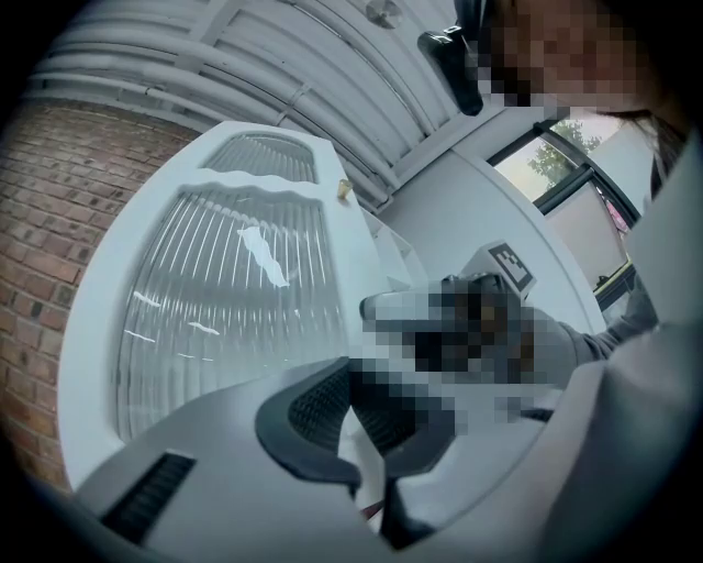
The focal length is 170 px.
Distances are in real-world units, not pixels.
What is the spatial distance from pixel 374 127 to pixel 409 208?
0.78m

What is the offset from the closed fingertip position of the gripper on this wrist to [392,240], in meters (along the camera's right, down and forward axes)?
(0.174, -0.232, 0.597)

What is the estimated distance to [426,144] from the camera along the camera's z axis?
120.7 centimetres

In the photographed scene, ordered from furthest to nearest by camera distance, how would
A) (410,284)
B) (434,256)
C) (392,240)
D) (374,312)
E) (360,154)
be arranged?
(434,256) > (360,154) > (392,240) > (410,284) > (374,312)

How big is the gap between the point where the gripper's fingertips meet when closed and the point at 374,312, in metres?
0.04

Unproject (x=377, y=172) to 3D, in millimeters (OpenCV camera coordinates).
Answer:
(191, -801, 1085)

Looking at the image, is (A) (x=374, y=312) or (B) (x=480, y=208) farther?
(B) (x=480, y=208)

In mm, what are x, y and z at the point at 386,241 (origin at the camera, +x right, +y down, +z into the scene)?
(154, -176, 717)

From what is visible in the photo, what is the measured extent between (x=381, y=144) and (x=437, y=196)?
2.270 feet

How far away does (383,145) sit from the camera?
125.3cm

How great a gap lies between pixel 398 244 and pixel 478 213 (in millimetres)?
719

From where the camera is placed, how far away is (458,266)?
3.340 feet

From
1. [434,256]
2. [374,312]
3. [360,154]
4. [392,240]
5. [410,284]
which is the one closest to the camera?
[374,312]

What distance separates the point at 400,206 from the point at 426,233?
435 millimetres

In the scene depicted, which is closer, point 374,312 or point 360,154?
point 374,312

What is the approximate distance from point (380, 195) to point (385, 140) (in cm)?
56.0

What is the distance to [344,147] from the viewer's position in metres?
0.92

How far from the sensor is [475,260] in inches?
5.78

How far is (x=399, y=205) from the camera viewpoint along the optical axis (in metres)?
1.48

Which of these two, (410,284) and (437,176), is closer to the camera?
(410,284)

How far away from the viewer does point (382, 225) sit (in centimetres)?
73.7

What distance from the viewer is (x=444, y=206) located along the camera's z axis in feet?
3.81

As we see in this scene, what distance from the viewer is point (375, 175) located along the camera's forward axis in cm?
123.1

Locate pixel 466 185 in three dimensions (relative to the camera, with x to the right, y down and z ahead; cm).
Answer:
(90.5, -75.4, 104.6)

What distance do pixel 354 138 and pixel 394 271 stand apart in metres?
0.89
